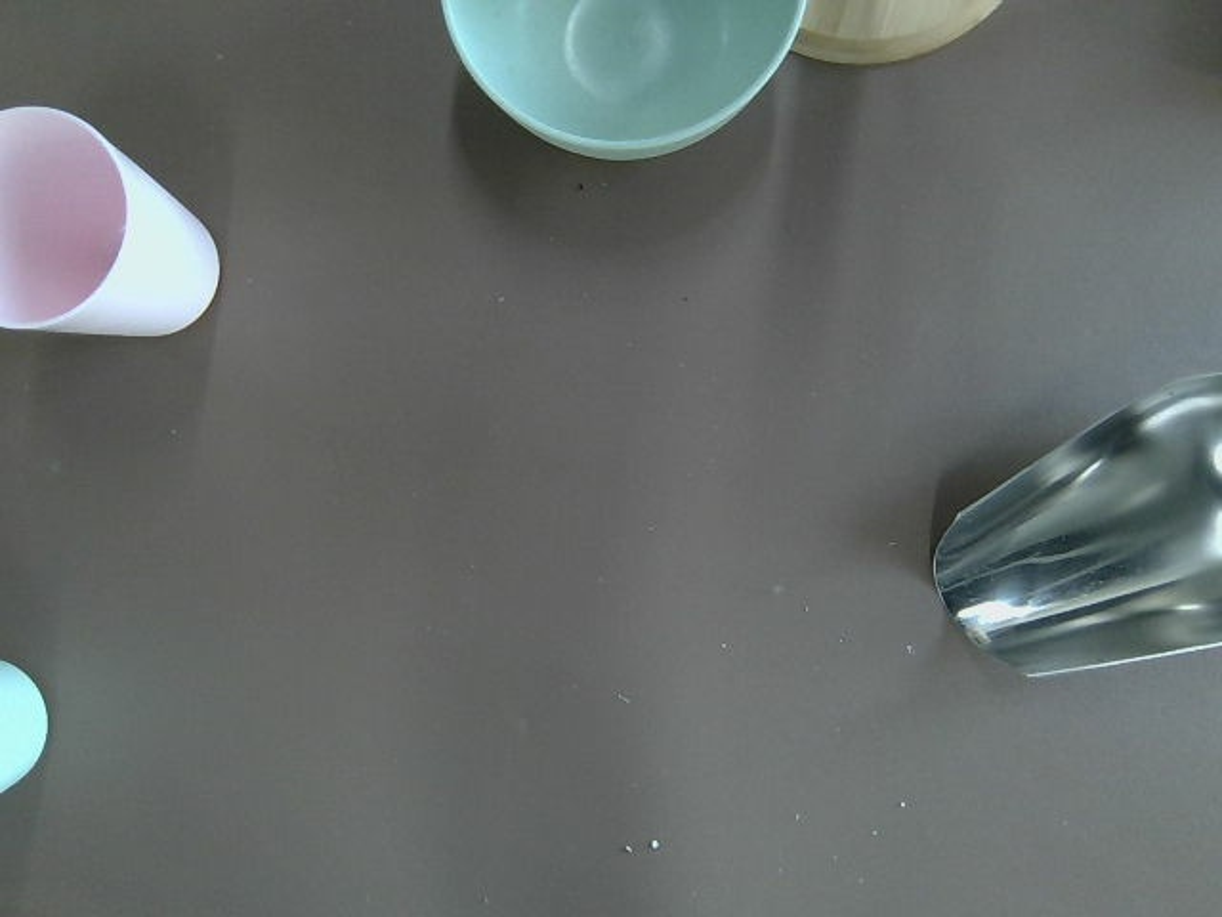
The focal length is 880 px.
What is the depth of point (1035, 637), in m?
0.349
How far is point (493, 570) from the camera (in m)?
0.372
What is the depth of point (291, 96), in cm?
38.3
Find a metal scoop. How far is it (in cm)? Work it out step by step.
Location: (1098, 533)
Edges: (1071, 439), (1109, 665)
Size in the image = sqrt((1109 - 1071)^2 + (665 - 439)^2) = 229 px
Real size: about 9.0 cm
Depth = focal length * real size / size in the image = 880 * 9.0 / 229 = 34.6 cm
